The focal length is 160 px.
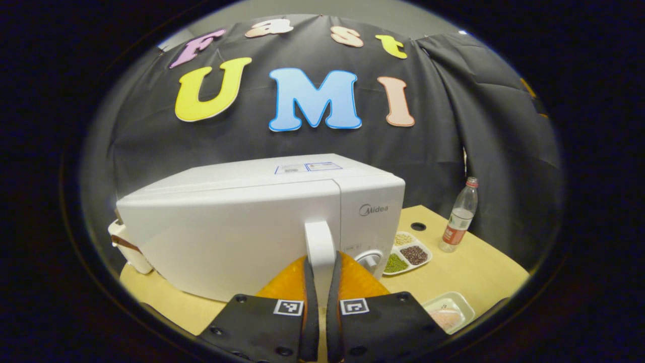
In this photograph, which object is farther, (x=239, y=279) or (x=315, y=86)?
(x=315, y=86)

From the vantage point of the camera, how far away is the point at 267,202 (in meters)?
0.13

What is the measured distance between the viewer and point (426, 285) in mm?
240

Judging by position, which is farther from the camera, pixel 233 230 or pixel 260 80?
pixel 260 80

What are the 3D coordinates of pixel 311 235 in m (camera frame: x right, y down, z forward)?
(-0.009, 0.048, 0.127)

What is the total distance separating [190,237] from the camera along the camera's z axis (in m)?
0.12

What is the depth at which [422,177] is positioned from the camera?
72.5cm

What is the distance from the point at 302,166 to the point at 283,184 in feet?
0.28

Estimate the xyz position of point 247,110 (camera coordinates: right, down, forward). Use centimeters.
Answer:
(-27.3, -30.5, 48.3)

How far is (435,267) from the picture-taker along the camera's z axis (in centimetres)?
28.6

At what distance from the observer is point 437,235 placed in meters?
0.42

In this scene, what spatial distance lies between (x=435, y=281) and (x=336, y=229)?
342 millimetres

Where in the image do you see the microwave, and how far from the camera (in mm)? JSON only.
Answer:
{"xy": [242, 222], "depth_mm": 131}

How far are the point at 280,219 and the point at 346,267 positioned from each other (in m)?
0.07

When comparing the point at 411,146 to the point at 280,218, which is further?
the point at 411,146

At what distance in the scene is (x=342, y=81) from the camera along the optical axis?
1.769 feet

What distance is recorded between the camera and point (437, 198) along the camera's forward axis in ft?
2.54
